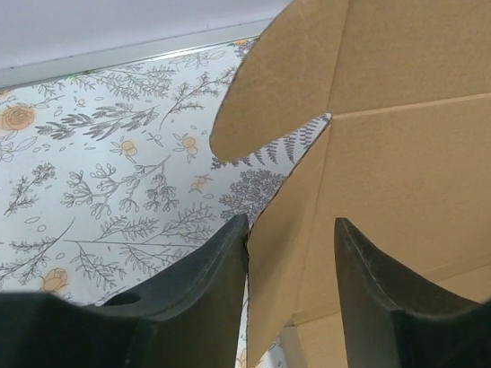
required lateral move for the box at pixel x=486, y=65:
right
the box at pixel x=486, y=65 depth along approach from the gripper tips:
57 millimetres
